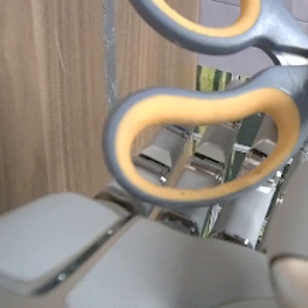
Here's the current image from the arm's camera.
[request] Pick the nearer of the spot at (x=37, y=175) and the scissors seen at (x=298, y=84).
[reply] The scissors seen at (x=298, y=84).
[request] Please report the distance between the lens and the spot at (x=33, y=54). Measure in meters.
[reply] 0.279 m.
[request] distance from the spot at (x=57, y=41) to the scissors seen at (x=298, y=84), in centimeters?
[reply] 23.1 cm.
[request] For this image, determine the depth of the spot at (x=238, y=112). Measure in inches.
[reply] 4.2 in.
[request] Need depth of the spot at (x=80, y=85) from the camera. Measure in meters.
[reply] 0.327 m.
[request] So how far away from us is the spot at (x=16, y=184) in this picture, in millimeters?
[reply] 287 mm.
